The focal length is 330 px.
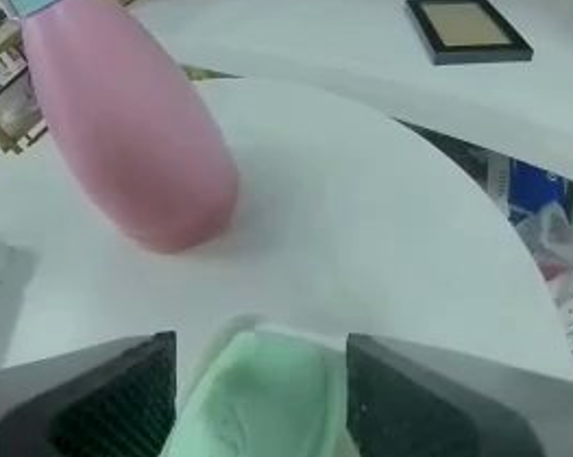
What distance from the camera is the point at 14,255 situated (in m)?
0.210

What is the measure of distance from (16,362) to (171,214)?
14.3 centimetres

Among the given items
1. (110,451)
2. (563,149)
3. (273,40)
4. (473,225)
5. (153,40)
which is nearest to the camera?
(110,451)

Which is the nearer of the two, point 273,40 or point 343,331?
point 343,331

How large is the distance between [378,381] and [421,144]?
145mm

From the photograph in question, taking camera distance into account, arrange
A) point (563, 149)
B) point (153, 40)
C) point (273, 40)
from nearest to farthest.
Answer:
point (153, 40) < point (563, 149) < point (273, 40)

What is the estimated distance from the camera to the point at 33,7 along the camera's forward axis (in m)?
0.085

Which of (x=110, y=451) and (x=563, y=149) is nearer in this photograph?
(x=110, y=451)

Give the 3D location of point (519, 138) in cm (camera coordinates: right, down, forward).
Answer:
(21.8, -7.8, 26.6)

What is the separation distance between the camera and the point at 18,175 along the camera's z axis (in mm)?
263

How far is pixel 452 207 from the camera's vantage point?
0.540 ft

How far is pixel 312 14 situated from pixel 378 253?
42.8 centimetres

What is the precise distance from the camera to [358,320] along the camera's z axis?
5.76 inches

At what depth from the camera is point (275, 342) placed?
0.139 metres

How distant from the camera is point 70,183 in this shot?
0.786 ft

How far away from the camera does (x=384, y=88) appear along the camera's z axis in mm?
323

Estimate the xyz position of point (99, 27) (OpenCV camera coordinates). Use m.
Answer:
(-0.071, -0.076, 0.099)

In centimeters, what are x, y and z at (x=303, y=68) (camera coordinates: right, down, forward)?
(2.3, -19.4, 37.1)

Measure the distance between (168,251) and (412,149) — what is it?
0.517ft

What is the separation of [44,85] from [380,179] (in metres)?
0.174

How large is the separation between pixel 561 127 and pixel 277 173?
253 mm

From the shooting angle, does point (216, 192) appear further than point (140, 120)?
Yes

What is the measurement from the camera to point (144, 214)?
15.7cm
